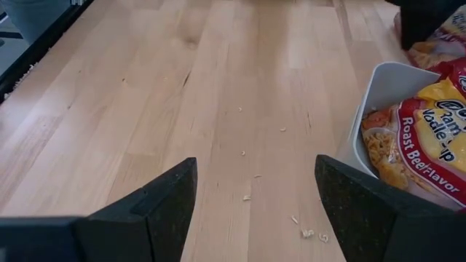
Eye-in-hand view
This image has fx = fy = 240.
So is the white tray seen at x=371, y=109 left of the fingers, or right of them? right
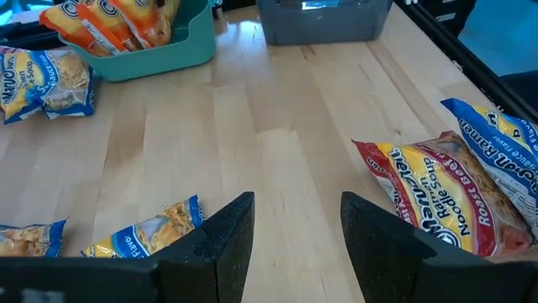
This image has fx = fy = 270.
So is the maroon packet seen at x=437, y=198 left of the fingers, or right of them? right
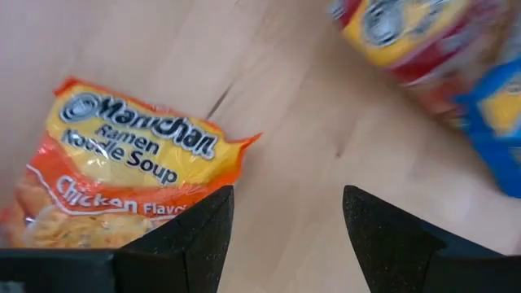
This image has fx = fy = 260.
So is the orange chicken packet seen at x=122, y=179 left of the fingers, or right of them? left
